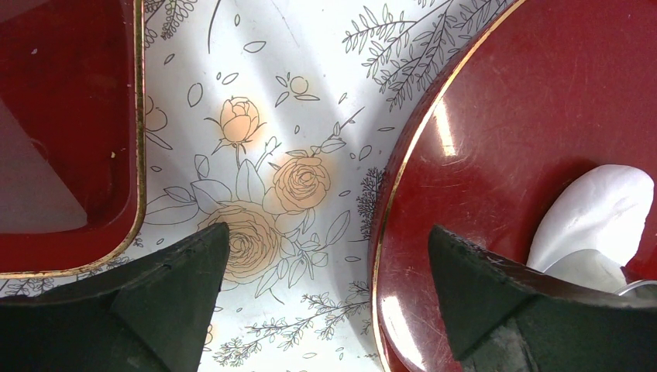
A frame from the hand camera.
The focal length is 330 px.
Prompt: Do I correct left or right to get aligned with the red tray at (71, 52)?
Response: left

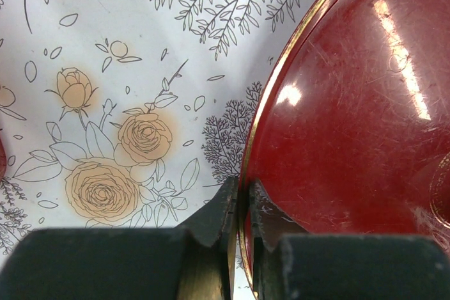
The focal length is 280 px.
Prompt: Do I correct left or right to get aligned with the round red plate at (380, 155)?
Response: right

